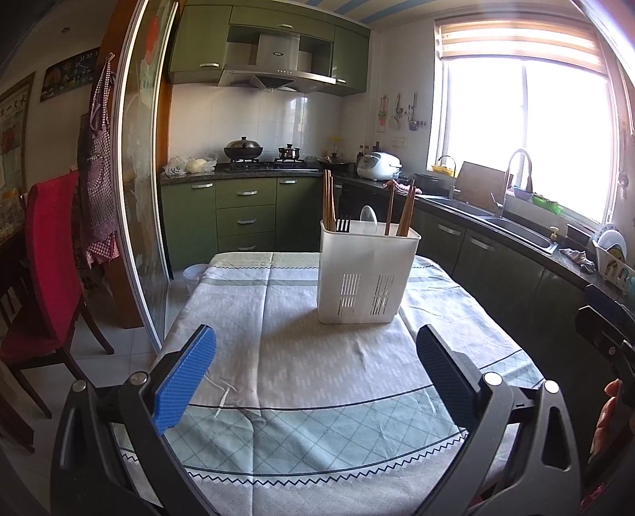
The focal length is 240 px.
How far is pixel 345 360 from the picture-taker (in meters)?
0.319

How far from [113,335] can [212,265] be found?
1.235m

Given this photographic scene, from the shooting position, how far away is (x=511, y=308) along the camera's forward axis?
2.400ft

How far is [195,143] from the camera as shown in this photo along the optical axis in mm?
1784

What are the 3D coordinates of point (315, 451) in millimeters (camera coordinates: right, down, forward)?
(0, 195, 193)

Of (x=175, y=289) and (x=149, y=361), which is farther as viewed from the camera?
(x=175, y=289)

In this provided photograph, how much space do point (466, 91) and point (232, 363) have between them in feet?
6.750

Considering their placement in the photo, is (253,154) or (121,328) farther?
(253,154)

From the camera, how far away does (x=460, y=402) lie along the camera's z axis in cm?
6.4

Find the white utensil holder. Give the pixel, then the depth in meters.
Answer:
(367, 274), 0.347 meters

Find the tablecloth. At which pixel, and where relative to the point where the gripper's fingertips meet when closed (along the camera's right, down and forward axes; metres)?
[317,365], offset (0.003, 0.107, 0.178)

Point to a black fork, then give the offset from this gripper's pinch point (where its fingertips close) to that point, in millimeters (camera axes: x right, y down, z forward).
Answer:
(341, 225), offset (41, -89, 242)

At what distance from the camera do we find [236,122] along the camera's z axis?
6.132 feet

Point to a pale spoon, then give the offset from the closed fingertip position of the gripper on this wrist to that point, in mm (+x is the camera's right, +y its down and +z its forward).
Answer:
[368,214], offset (84, -106, 243)

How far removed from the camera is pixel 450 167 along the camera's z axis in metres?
1.512

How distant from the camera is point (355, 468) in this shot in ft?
0.580

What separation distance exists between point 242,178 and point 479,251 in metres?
1.541

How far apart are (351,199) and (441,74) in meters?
1.322

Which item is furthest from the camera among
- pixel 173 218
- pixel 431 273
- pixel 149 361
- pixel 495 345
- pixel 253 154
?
pixel 253 154

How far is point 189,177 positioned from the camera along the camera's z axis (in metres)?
1.446

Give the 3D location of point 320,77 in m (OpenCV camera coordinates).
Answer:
(0.041, -1.476, 1.580)
